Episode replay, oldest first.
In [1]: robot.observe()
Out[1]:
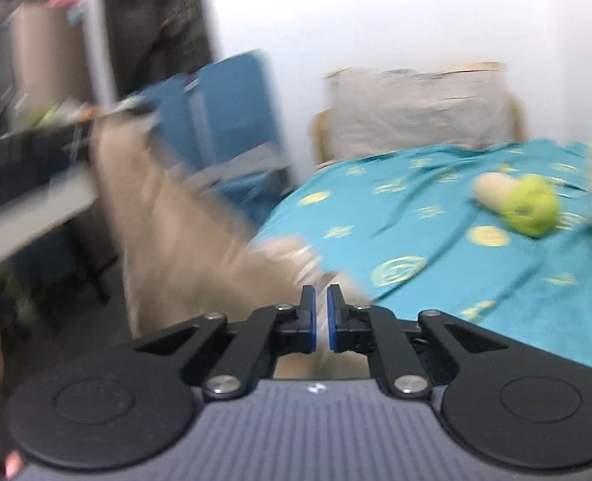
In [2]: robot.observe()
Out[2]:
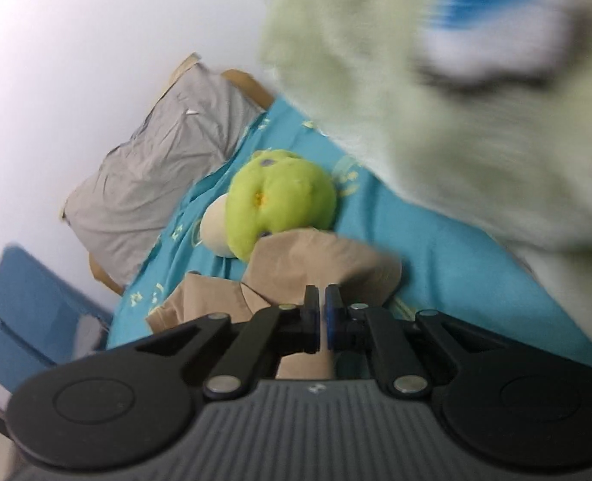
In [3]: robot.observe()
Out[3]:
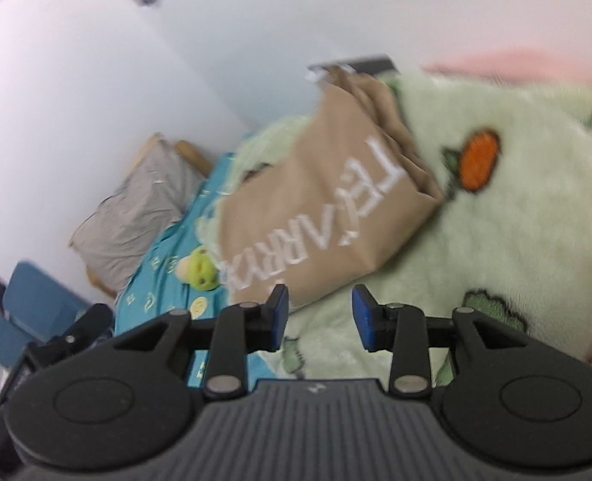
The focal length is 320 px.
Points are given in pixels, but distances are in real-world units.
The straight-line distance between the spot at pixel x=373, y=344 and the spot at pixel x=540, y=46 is 369 mm.
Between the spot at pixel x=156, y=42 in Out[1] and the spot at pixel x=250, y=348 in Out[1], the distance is 1943 mm.
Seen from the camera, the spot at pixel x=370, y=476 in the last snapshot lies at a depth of 36 mm.
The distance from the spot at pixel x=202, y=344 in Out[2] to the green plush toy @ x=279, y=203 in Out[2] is 221 mm.
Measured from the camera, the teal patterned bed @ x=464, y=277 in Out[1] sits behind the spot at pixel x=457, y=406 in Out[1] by 352 mm.
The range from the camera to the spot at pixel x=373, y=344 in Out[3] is 99 mm.
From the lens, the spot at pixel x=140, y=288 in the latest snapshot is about 1129 mm away.
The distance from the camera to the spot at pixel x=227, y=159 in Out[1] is 1457 mm.
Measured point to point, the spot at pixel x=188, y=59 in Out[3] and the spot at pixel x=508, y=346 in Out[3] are 1459 mm apart.
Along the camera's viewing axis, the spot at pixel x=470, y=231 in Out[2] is 173 mm out.
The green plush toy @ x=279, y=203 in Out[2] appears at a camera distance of 287 mm.
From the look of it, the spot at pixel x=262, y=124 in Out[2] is 763 mm from the camera.
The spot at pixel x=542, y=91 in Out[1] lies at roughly 901 mm from the camera.
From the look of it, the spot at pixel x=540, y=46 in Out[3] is 224 mm from the camera.
